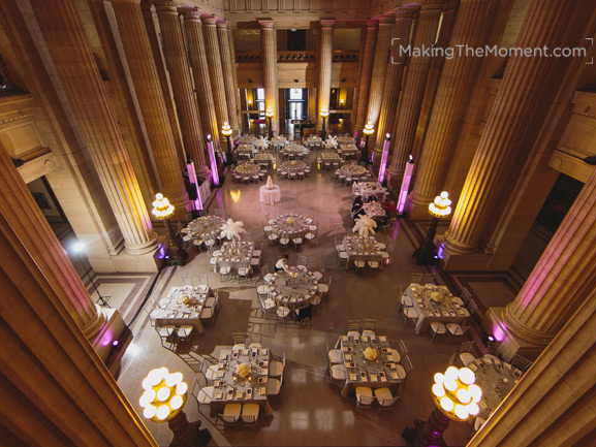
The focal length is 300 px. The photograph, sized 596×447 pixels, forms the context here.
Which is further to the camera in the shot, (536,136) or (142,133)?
(142,133)

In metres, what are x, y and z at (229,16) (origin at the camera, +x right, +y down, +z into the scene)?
(-4.45, -13.59, 19.78)

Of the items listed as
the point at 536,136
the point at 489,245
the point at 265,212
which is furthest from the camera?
the point at 265,212

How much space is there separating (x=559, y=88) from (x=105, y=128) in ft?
37.7

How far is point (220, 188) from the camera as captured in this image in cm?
1675

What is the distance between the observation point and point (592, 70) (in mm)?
6643

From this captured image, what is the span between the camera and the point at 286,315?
340 inches

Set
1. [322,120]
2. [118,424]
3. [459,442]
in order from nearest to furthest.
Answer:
[118,424]
[459,442]
[322,120]

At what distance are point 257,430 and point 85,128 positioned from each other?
8.56m

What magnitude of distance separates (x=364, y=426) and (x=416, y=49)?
13.9 meters

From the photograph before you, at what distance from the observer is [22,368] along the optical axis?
97.4 inches

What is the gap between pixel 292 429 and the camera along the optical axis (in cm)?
642

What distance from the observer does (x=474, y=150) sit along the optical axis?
36.6 ft

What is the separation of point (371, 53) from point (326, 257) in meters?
15.9

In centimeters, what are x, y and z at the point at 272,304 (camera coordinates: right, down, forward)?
(-74, 234, 878)

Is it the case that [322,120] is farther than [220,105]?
Yes

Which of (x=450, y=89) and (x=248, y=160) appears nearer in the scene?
(x=450, y=89)

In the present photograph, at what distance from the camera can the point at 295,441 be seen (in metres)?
6.23

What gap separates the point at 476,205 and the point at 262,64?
18.5 m

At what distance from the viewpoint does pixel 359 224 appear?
11.6 m

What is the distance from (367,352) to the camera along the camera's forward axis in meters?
6.87

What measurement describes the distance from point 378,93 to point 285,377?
1801 centimetres

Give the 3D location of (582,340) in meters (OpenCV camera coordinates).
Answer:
(2.80, 1.15, 2.94)
